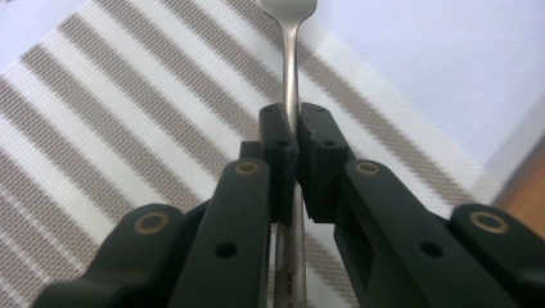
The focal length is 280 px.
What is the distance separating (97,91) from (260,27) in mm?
85

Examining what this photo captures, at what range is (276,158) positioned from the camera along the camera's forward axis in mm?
84

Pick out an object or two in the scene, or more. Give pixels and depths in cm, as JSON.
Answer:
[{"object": "striped placemat", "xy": [129, 128], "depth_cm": 13.1}]

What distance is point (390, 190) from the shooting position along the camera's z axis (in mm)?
69

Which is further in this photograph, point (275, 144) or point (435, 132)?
point (435, 132)

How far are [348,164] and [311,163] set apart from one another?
11mm

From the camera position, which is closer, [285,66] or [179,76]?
[285,66]

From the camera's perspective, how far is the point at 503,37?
149mm

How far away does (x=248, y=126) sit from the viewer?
0.439ft

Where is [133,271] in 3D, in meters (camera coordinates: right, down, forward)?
(-0.026, 0.022, 0.051)

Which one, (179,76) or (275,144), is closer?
(275,144)

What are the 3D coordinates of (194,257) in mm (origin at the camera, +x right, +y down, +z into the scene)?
(-14, 19, 52)

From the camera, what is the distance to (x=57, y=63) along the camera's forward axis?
0.435 feet

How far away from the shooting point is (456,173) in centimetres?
13.8

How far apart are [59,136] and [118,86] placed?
0.035 m

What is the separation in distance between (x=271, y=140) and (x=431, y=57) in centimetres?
11.2

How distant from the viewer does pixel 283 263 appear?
3.60 inches

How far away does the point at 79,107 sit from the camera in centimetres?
13.1
